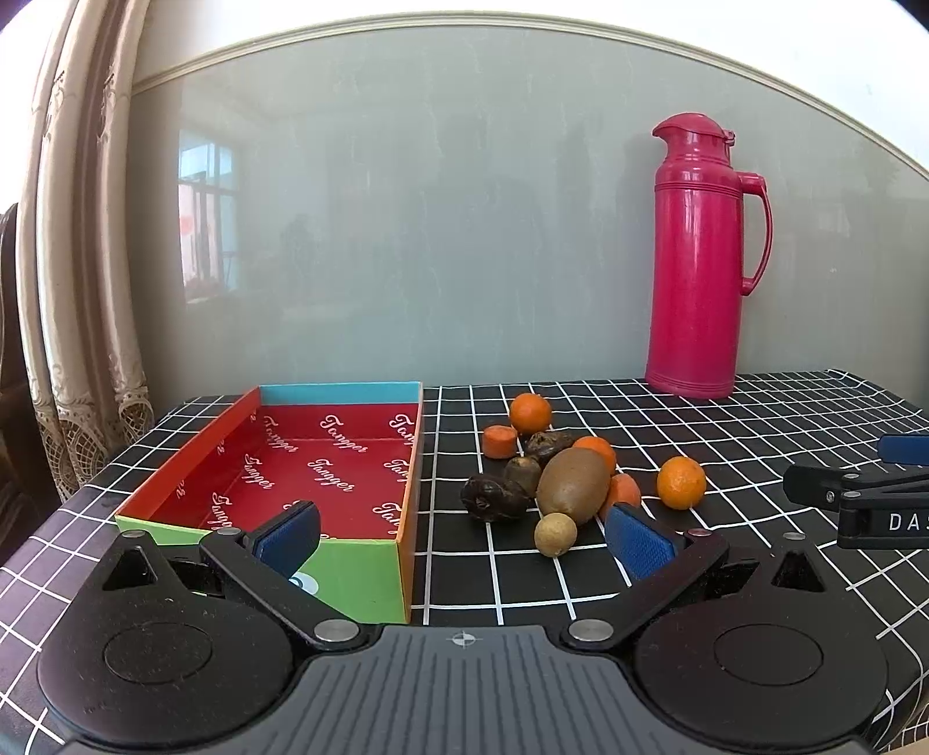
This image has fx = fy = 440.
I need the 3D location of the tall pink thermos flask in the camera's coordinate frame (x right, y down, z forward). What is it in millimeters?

297, -142, 474

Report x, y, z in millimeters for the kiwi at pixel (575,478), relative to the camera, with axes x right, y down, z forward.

71, 49, 268

